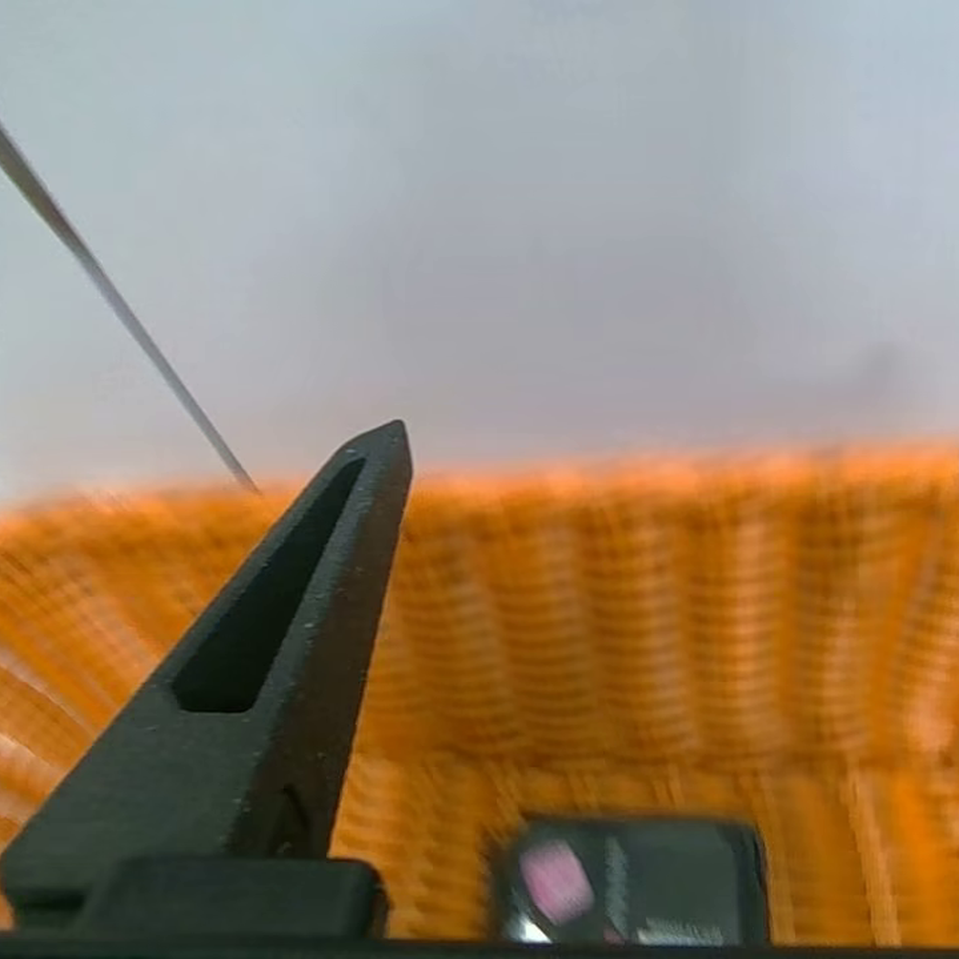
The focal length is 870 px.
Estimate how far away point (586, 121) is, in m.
0.14
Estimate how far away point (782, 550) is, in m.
0.20
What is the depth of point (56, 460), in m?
0.21
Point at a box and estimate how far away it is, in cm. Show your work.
Location: (630, 879)
Edges: (492, 878), (764, 882)
Span in the image = √((764 - 492)² + (882 - 878)²) = 272 px
True span ≈ 4.3 cm
Depth = focal length × true span / span in the image = 870 × 4.3 / 272 = 13.8 cm
